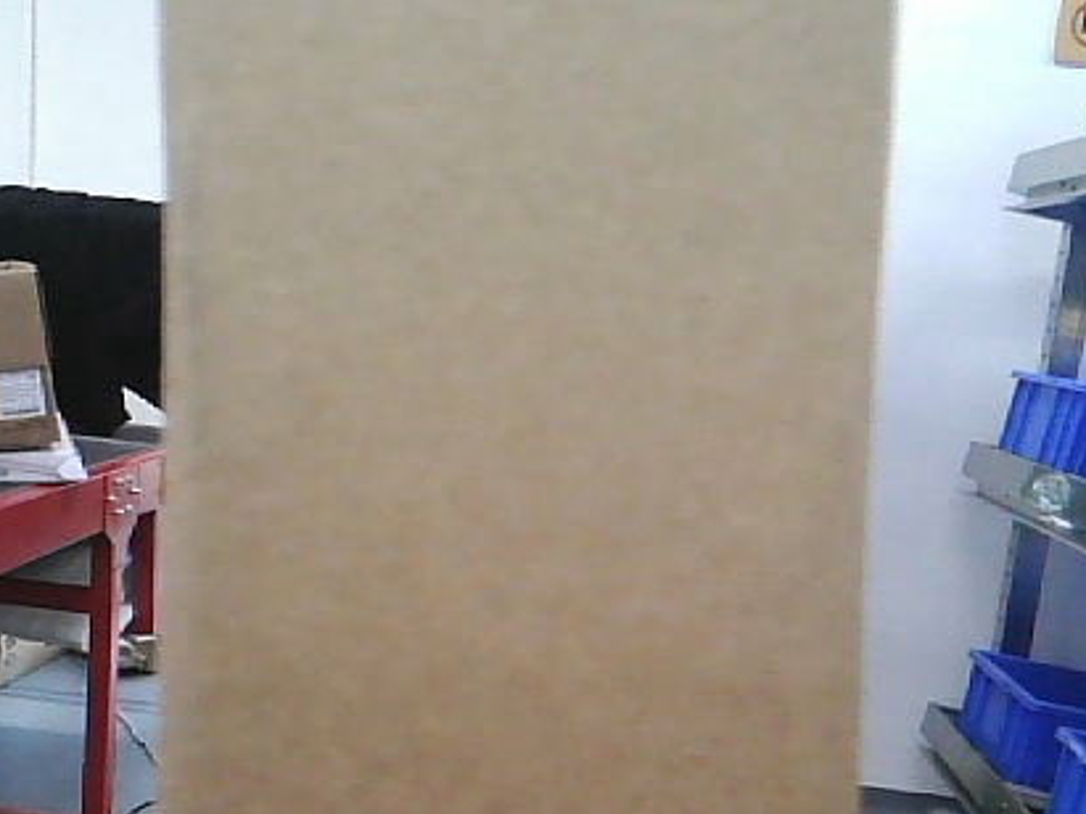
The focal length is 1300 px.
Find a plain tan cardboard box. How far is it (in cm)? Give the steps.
Position in the image: (524, 593)
Edge pixels: (166, 585), (863, 592)
Apparent span = √((863 - 166)² + (592 - 585)²) = 697 px
Actual span ≈ 4.3 cm
Depth = focal length × actual span / apparent span = 1300 × 4.3 / 697 = 8.0 cm
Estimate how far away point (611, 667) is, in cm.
8.1
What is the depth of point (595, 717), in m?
0.081
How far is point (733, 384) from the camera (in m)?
0.081
